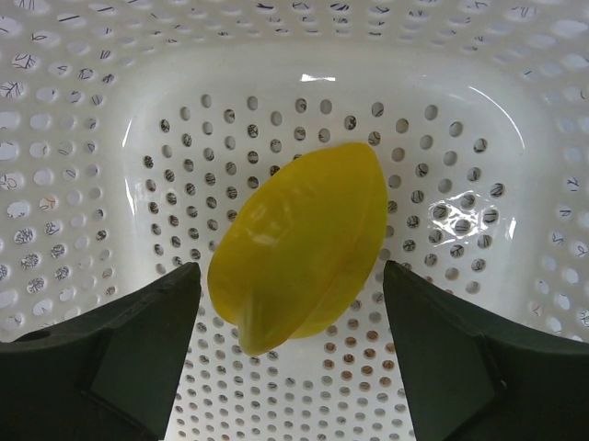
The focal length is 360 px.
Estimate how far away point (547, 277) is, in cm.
14.4
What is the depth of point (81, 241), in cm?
17.1
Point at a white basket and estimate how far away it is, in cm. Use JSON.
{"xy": [144, 107], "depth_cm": 16.4}
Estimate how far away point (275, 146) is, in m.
0.164
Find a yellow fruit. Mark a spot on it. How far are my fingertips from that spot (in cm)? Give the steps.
Where the fingertips would meet: at (291, 271), depth: about 14.9 cm
Yellow fruit: at (293, 261), depth: about 12.7 cm
Forward = object depth - fingertip depth = 12.7 - 14.9 = -2.2 cm
Right of the fingertips: about 0.1 cm
Down from the fingertips: about -0.6 cm
Distance = sqrt(forward^2 + right^2 + down^2) = sqrt((-2.2)^2 + 0.1^2 + (-0.6)^2) = 2.3 cm
